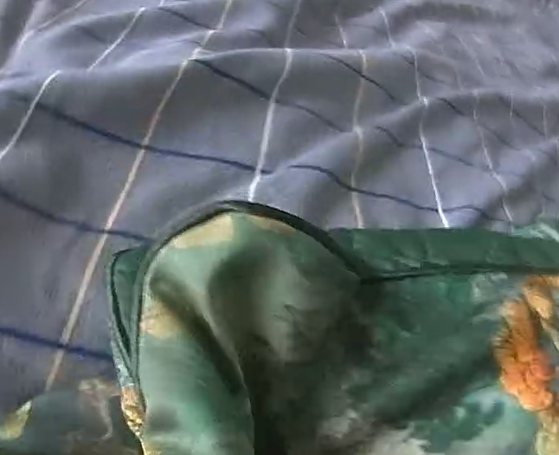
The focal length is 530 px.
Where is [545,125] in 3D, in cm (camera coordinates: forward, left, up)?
(42.1, -23.1, 9.6)

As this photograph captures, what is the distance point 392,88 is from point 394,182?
9.7 cm

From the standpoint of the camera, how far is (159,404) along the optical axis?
0.095 m

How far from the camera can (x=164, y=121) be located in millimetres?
226

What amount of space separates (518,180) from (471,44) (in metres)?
0.276

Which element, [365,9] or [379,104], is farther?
[365,9]

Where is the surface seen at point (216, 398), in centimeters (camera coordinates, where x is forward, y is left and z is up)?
(9.7, 1.2, -3.2)

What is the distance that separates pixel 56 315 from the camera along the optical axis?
14.7cm

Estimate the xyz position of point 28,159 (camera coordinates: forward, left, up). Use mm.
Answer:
(184, 92, 28)

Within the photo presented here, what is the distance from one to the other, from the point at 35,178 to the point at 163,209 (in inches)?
1.92

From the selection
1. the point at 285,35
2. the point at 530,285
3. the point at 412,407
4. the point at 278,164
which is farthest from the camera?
the point at 285,35

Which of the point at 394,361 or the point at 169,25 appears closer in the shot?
the point at 394,361

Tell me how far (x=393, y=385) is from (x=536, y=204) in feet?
0.773

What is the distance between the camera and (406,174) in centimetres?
27.1

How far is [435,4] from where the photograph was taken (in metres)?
0.630

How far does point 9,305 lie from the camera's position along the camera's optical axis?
14.2 centimetres

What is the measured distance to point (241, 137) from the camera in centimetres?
23.9

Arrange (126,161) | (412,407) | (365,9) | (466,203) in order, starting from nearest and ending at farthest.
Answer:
1. (412,407)
2. (126,161)
3. (466,203)
4. (365,9)

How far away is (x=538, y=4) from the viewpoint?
106.2 centimetres

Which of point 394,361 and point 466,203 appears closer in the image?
point 394,361

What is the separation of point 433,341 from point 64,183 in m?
0.136

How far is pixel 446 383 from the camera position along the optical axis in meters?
0.128

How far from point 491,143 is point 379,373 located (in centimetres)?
26.3
